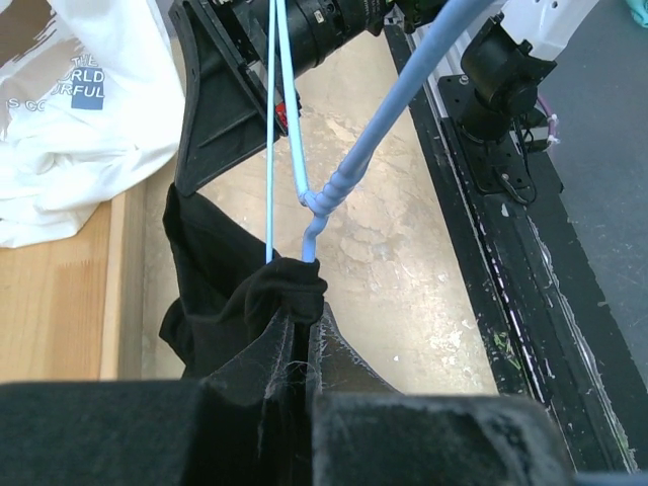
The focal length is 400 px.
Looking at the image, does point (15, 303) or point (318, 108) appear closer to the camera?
point (15, 303)

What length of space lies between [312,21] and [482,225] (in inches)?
12.81

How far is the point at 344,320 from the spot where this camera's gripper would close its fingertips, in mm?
289

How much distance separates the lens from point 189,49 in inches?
9.45

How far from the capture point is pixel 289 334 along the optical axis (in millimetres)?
110

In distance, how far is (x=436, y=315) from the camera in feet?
1.430

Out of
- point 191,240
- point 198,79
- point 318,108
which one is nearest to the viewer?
point 198,79

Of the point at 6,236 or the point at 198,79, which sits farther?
the point at 6,236

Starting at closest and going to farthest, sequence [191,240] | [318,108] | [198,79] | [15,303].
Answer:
[198,79]
[191,240]
[15,303]
[318,108]

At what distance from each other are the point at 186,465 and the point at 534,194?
538mm

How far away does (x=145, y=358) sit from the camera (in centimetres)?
40.7

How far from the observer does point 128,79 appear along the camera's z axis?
441 mm

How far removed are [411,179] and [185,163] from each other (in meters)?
0.318

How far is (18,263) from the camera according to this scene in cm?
44.1

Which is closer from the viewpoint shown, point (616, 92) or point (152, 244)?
point (152, 244)

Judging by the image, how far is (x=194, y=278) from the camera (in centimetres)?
30.7

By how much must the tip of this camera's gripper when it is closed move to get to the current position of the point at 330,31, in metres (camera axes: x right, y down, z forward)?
(0.009, -0.169, 0.115)

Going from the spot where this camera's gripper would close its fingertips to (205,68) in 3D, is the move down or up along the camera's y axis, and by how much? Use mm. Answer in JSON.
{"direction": "up", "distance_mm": 136}

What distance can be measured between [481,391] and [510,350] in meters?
0.458

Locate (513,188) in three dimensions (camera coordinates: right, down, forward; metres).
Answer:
(0.231, -0.072, 0.490)

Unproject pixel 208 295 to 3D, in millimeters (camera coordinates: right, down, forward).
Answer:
(-95, 38, 308)

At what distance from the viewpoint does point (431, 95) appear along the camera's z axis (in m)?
0.573

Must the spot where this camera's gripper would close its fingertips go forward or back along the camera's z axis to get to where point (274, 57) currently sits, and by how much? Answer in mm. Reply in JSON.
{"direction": "forward", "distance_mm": 88}

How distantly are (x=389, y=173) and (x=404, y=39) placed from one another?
0.260 meters

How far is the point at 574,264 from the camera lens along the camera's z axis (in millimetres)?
456

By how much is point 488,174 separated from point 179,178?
15.21 inches

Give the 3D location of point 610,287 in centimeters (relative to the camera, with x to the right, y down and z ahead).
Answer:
(32.2, 4.7, 44.7)
